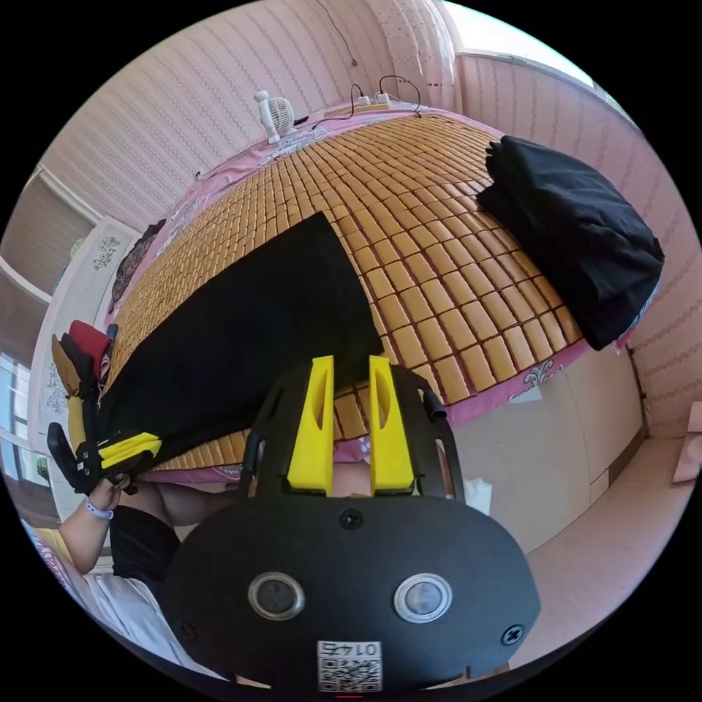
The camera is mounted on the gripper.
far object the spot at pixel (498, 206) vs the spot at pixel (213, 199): the spot at pixel (213, 199)
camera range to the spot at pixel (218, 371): 0.235 metres
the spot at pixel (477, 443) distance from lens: 0.559 metres
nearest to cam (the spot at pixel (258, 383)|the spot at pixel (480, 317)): the spot at pixel (480, 317)
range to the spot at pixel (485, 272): 0.178 metres
